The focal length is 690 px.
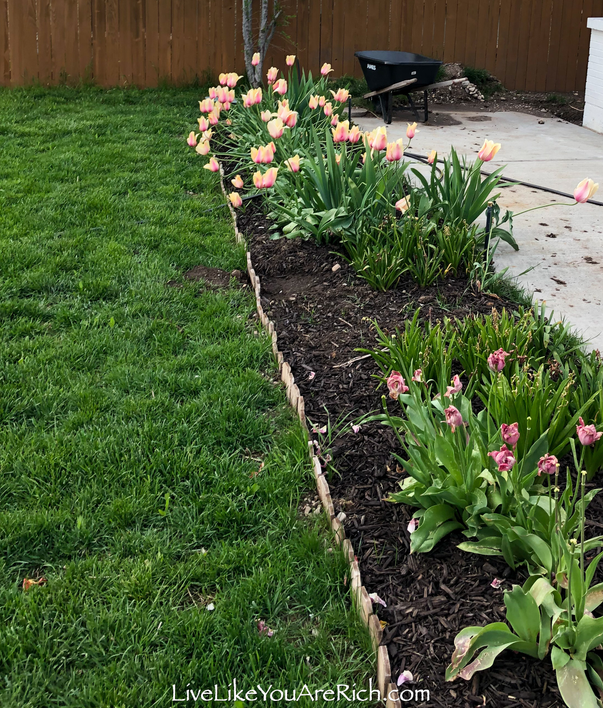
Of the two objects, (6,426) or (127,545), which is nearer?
(127,545)

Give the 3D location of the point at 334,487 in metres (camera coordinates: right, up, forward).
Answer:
(0.11, -0.45, 2.32)

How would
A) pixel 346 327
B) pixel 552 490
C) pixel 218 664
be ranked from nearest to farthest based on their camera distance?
1. pixel 218 664
2. pixel 552 490
3. pixel 346 327

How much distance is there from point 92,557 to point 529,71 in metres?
10.5

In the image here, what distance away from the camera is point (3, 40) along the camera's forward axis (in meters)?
8.73

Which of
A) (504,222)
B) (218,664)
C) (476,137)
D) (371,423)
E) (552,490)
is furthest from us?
(476,137)

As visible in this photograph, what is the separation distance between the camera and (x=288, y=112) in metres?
4.38

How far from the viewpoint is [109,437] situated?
261 cm

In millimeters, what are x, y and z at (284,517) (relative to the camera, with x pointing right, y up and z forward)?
(-57, -532, 2263)

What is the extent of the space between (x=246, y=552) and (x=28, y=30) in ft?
28.9

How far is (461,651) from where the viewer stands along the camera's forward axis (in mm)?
1631

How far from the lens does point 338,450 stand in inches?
97.8

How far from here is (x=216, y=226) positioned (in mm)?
4770

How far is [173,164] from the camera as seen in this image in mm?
6032

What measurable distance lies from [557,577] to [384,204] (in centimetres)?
262

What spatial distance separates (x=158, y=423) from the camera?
272 centimetres

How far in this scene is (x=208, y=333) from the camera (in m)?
3.41

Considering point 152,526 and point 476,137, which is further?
point 476,137

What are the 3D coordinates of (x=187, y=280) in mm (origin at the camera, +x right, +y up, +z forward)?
(-652, 421, 3986)

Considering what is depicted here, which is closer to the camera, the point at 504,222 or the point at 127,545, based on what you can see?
the point at 127,545

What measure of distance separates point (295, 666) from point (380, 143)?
2.57m

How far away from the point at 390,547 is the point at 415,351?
2.83 ft

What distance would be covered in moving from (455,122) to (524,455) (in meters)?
6.88
